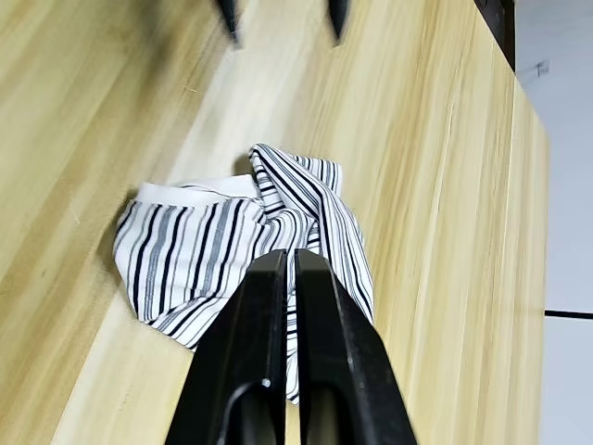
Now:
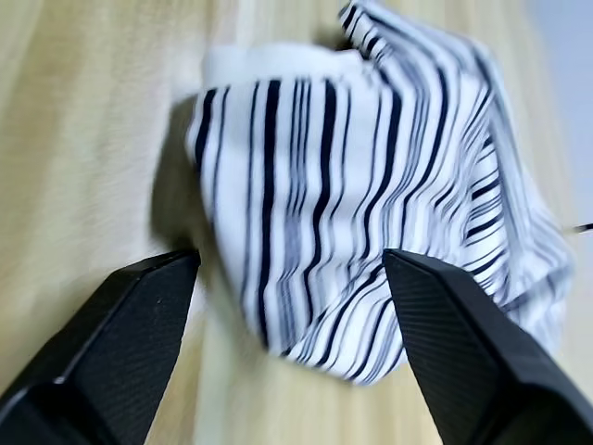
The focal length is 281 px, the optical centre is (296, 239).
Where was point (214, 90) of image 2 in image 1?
[136, 202]
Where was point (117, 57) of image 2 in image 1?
[101, 177]
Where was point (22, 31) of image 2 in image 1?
[61, 165]
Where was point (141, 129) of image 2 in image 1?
[104, 209]
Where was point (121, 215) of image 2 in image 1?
[84, 246]
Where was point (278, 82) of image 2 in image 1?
[161, 205]
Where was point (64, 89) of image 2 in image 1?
[73, 191]
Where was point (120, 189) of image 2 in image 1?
[87, 235]
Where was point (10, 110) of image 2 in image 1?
[49, 200]
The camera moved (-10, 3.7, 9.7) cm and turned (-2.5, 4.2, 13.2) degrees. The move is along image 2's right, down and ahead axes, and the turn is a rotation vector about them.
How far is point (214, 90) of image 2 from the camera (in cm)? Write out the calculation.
In image 1: (136, 202)
Lens distortion: small
Corrected for the turn = (136, 202) rotated by (2.5, -4.2, -13.2) degrees = (101, 230)
Shift in y = 230 - 90 = 140 px
Pixels from centre = 230 - 239 = -9 px
Depth = (focal length × move down - pixels from centre × move ahead) / shift = (281 × 3.7 - (-9) × 9.7) / 140 = (1039.7 - (-87.3)) / 140 = 1127 / 140 = 8.1 cm
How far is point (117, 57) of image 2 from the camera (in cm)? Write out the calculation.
In image 1: (101, 177)
Lens distortion: small
Corrected for the turn = (101, 177) rotated by (2.5, -4.2, -13.2) degrees = (56, 212)
Shift in y = 212 - 57 = 155 px
Pixels from centre = 212 - 239 = -27 px
Depth = (focal length × move down - pixels from centre × move ahead) / shift = (281 × 3.7 - (-27) × 9.7) / 155 = (1039.7 - (-261.9)) / 155 = 1301.6 / 155 = 8.4 cm
